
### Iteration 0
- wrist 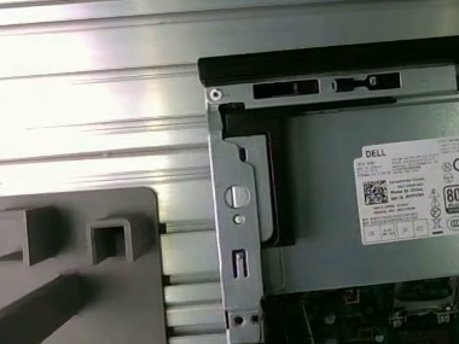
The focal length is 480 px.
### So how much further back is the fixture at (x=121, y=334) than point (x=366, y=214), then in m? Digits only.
0.164

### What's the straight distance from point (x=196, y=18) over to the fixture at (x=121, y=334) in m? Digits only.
0.246

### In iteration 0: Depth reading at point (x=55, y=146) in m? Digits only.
0.373

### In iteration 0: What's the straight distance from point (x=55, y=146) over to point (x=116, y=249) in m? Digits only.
0.092


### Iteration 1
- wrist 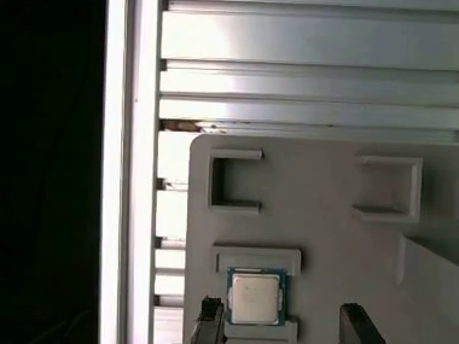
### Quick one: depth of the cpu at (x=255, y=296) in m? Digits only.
0.305

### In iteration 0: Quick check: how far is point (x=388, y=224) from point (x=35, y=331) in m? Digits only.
0.217


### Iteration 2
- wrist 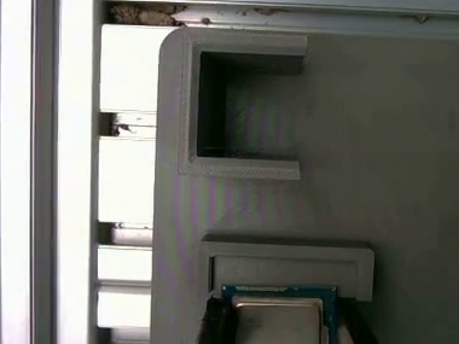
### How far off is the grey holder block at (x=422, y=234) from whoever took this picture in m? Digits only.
0.162


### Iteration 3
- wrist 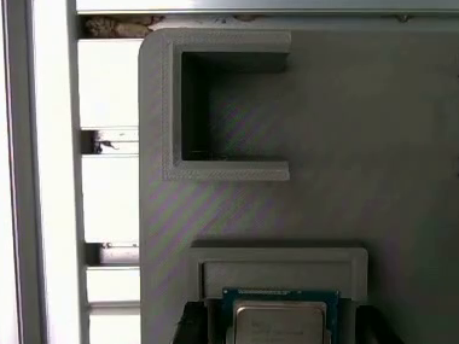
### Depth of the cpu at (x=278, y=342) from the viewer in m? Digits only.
0.152

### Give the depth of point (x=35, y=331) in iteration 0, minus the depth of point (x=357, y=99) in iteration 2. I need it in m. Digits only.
0.133

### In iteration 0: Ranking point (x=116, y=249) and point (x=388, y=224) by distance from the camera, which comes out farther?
point (x=116, y=249)

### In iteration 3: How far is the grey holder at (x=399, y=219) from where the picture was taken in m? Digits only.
0.161

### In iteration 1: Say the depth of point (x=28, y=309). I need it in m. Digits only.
1.202

